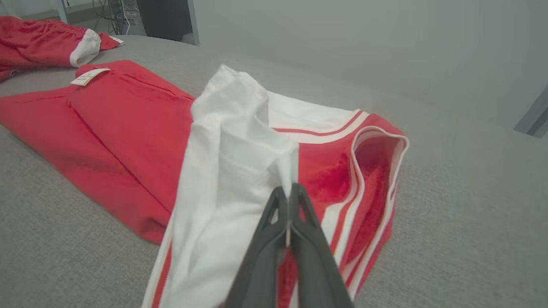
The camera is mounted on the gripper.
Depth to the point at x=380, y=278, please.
12.9 cm
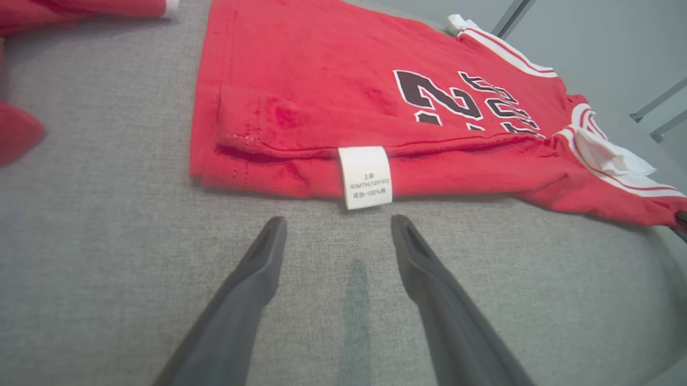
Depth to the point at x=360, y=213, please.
14.0 cm
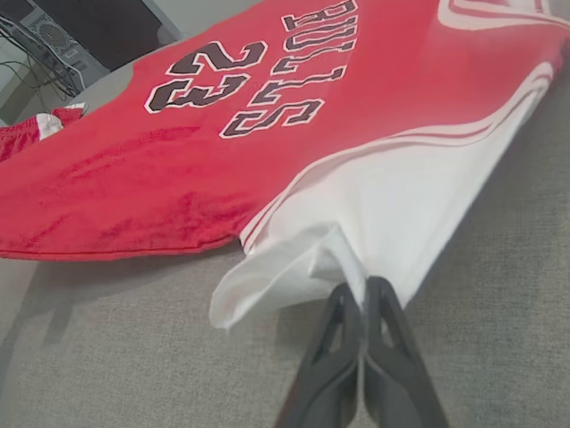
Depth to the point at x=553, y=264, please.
15.1 cm
